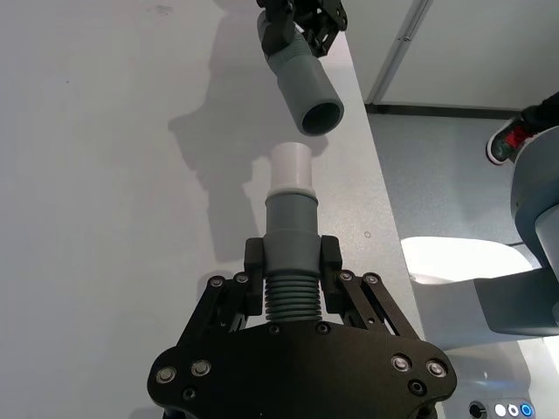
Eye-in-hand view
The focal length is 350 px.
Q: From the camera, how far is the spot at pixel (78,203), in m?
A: 0.216 m.
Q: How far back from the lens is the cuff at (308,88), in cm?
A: I'd say 19.2 cm.
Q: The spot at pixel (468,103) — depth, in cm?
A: 128.0 cm, roughly.
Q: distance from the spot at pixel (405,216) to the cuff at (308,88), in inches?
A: About 38.2 in.
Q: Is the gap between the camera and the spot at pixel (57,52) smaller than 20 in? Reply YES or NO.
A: YES
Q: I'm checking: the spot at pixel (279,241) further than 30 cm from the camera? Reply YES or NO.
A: NO
